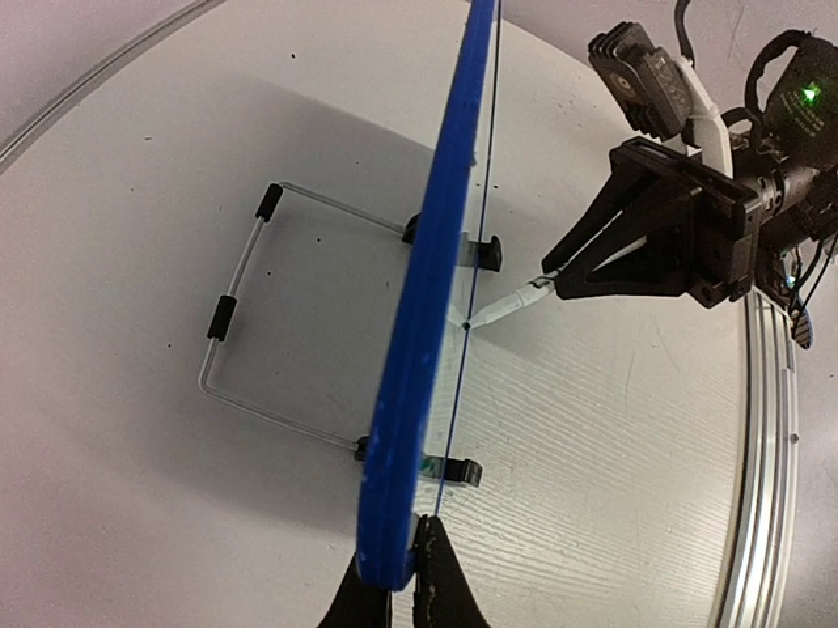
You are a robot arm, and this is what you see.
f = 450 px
Query: how far is the marker away from the gripper tips
I need it in mm. Return JSON.
Result: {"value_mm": 152}
